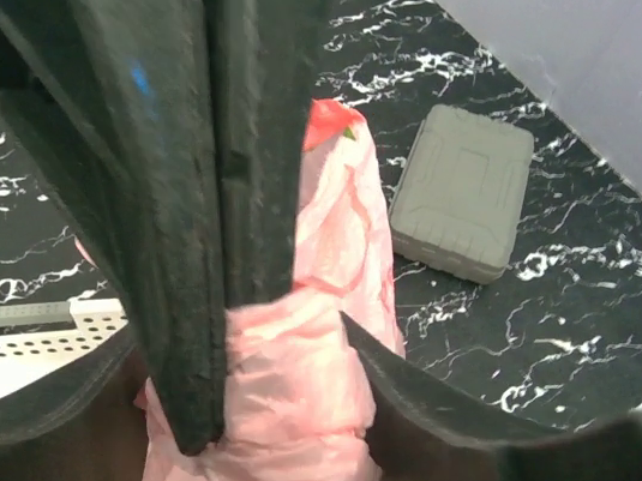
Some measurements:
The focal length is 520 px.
1. Verify: the surface at (226, 31) has smaller depth from the camera than the surface at (39, 296).
Options: Yes | No
Yes
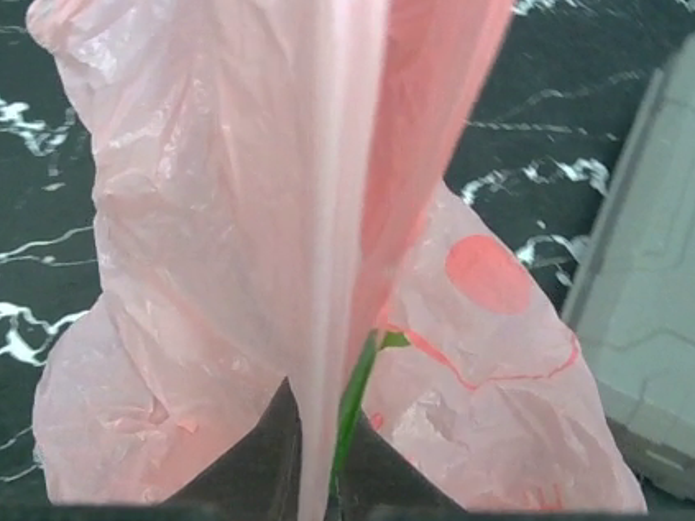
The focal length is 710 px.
2. Verify: the surface at (595, 344) has smaller depth from the camera than the surface at (610, 109).
Options: No | Yes
Yes
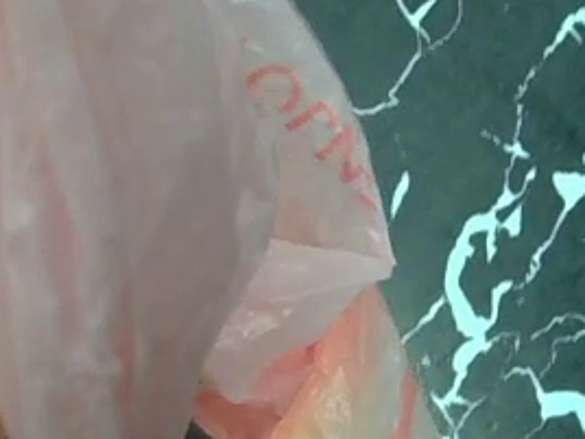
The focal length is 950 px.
3. Verify: the surface at (46, 405) has smaller depth from the camera than the surface at (446, 208).
Options: Yes | No
Yes
